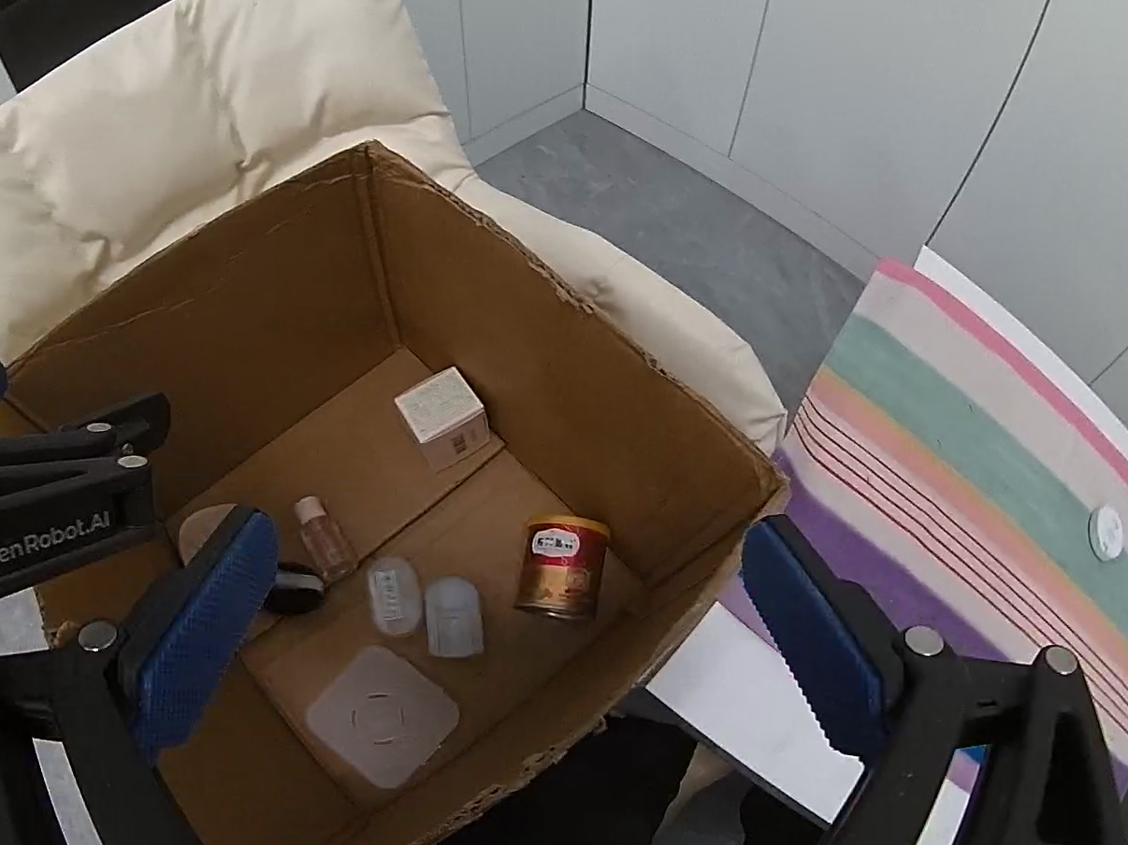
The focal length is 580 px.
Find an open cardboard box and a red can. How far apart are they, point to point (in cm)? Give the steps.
Open cardboard box: pixel (280, 287), depth ≈ 34.6 cm
Red can: pixel (565, 567), depth ≈ 34.3 cm
Gap across the image ≈ 25.2 cm
Depth gap = 34.6 − 34.3 = 0.3 cm
Straight-line distance = √(gap across the image² + depth gap²) = √(25.2² + 0.3²) = 25.2 cm
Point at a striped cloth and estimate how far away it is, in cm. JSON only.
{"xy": [972, 436], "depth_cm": 38.2}
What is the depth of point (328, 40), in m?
0.392
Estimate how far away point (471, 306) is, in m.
0.341
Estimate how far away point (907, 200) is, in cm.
86.3
